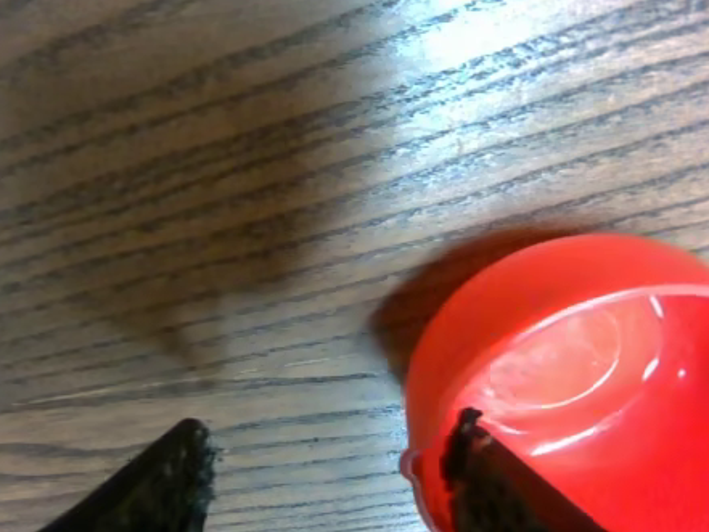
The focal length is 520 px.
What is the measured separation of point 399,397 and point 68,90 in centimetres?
8.6

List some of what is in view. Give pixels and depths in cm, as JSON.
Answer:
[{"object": "red scoop", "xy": [626, 392], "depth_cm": 10.7}]

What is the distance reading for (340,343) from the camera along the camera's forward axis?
0.106 m

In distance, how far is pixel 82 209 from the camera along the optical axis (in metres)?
0.093

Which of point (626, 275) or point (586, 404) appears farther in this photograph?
point (586, 404)

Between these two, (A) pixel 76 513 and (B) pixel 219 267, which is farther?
(B) pixel 219 267

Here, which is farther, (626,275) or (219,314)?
(219,314)

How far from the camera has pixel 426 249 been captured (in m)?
0.101

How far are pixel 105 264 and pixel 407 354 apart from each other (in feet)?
0.202

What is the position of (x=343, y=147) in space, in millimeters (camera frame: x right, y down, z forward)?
(-2, -21, 93)

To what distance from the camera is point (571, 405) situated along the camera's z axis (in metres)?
0.107

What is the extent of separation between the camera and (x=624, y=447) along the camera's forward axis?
105mm

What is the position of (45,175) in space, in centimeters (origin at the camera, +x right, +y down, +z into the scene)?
(-5.5, -1.6, 9.0)

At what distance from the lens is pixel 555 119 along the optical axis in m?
0.094

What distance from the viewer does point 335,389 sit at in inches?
4.32

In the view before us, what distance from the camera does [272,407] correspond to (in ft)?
0.362

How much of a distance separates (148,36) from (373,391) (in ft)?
0.259

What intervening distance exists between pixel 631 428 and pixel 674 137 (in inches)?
2.24
